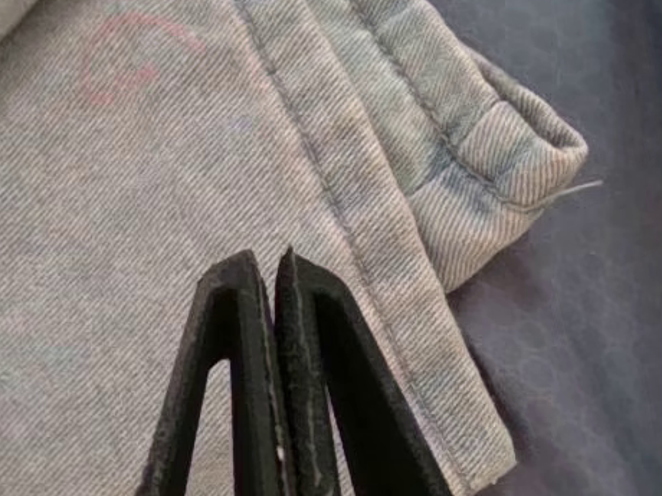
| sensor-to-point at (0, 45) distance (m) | 0.216 |
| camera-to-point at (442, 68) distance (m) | 0.212 |
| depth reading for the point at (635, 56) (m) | 0.215 |
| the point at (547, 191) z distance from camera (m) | 0.203 |
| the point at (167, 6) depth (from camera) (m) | 0.219 |
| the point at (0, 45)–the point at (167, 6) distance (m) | 0.041 |
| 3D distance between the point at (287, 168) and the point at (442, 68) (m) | 0.040 |
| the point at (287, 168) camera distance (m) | 0.211 |
